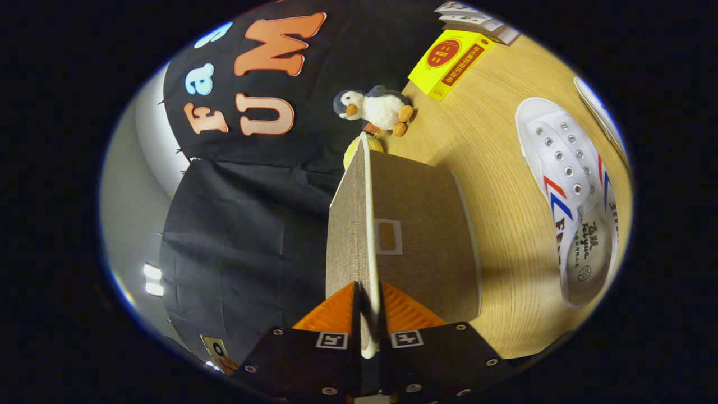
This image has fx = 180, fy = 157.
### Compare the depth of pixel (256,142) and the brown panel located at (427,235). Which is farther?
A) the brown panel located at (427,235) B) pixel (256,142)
B) pixel (256,142)

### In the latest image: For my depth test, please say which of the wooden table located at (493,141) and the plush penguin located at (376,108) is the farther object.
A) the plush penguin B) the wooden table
A) the plush penguin

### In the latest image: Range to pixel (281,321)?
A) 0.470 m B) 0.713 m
B) 0.713 m

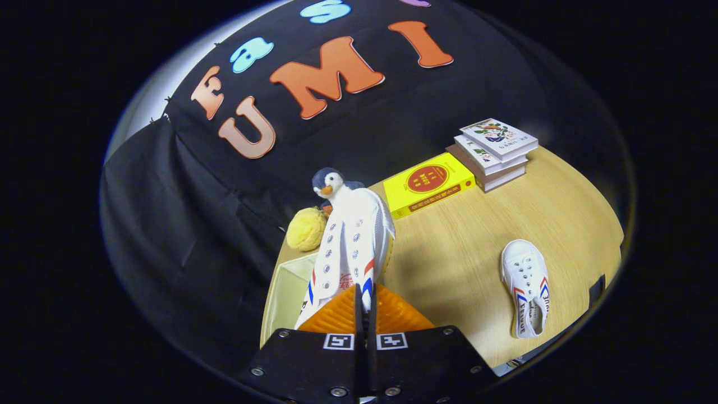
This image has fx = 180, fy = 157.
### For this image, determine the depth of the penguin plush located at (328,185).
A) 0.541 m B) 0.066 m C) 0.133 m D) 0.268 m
A) 0.541 m

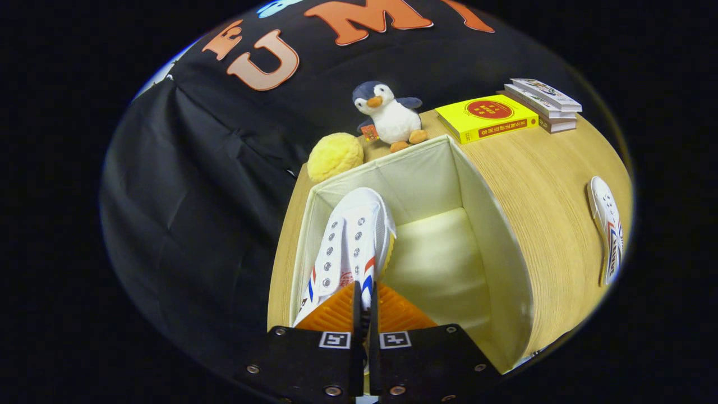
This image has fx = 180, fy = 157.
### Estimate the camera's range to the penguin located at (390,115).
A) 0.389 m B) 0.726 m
A) 0.389 m

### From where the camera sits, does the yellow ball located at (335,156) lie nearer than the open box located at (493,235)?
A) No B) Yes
A) No

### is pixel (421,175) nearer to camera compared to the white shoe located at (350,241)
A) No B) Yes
A) No

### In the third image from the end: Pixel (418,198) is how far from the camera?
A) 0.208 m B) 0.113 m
A) 0.208 m

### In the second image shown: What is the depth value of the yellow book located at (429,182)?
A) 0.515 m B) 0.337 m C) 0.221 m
A) 0.515 m

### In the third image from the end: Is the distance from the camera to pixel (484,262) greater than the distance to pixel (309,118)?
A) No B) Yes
A) No

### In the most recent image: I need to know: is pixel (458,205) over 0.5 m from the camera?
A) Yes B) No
B) No

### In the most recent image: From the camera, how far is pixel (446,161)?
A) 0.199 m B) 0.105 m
A) 0.199 m

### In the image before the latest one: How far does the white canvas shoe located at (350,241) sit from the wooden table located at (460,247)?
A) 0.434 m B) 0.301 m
B) 0.301 m

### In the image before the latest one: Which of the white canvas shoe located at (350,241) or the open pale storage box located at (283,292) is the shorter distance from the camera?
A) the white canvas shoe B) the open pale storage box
A) the white canvas shoe

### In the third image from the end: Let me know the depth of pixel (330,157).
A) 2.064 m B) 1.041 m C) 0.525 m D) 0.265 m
B) 1.041 m

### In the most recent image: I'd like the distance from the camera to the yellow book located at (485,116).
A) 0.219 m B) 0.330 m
B) 0.330 m

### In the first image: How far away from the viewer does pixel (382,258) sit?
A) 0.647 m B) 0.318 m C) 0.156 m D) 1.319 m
C) 0.156 m

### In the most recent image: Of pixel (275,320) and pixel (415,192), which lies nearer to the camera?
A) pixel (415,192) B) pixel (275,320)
A) pixel (415,192)

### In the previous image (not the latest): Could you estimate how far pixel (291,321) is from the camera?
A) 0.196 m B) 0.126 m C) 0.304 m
C) 0.304 m

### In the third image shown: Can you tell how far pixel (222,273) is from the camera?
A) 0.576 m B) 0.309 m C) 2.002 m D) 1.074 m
A) 0.576 m

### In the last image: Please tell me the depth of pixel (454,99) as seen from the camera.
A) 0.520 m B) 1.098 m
A) 0.520 m

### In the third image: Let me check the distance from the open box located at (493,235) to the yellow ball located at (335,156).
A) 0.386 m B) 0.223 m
A) 0.386 m

